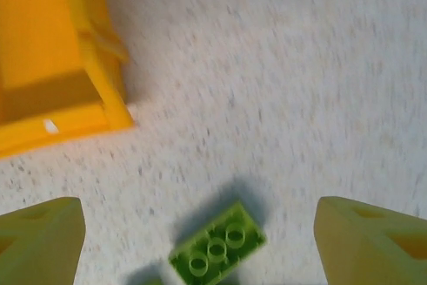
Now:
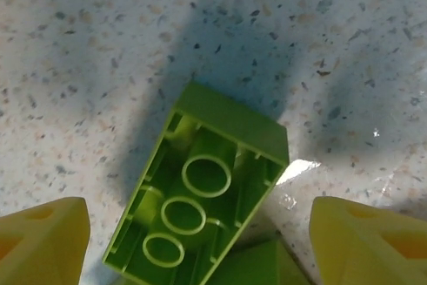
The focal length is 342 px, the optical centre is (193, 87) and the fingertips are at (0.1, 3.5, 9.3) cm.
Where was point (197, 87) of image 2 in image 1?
[240, 201]
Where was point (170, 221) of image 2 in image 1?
[210, 253]
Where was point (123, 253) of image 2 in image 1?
[177, 262]
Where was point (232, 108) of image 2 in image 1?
[250, 213]
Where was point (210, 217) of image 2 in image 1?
[226, 256]
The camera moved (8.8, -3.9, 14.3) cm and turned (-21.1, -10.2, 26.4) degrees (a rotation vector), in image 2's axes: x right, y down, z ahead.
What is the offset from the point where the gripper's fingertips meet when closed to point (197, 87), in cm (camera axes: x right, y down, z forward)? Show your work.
In image 1: (240, 201)
Lens distortion: small
With the camera's turn undone = (240, 201) rotated by (21.1, 10.2, -26.4) degrees = (318, 30)
Shift in x = 318 - 197 = 121 px
Pixels from centre = 318 - 193 = 125 px
Depth = (focal length × move right - pixels from centre × move ahead) / shift = (342 × 8.8 - 125 × 14.3) / 121 = (3009.6 - 1787.5) / 121 = 1222.1 / 121 = 10.1 cm
Right of the camera = (x - centre x) × depth / focal length = (197 - 193) × 10.1 / 342 = 0.1 cm
Down from the camera = (y - centre y) × depth / focal length = (87 - 87) × 10.1 / 342 = 0.0 cm
From the fingertips = (right, down, depth) - fingertips = (0.1, 0.0, 10.1) - (0.1, 3.5, 9.3) = (0.0, -3.5, 0.8) cm
Between the fingers? no
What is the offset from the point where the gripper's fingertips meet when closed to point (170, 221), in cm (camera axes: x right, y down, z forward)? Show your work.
In image 1: (210, 253)
Lens distortion: small
With the camera's turn undone = (210, 253) rotated by (21.1, 10.2, -26.4) degrees = (308, 87)
Shift in x = 308 - 170 = 138 px
Pixels from centre = 308 - 193 = 115 px
Depth = (focal length × move right - pixels from centre × move ahead) / shift = (342 × 8.8 - 115 × 14.3) / 138 = (3009.6 - 1644.5) / 138 = 1365.1 / 138 = 9.9 cm
Right of the camera = (x - centre x) × depth / focal length = (170 - 193) × 9.9 / 342 = -0.7 cm
Down from the camera = (y - centre y) × depth / focal length = (221 - 87) × 9.9 / 342 = 3.9 cm
From the fingertips = (right, down, depth) - fingertips = (-0.7, 3.9, 9.9) - (0.1, 3.5, 9.3) = (-0.8, 0.4, 0.6) cm
Between the fingers? yes
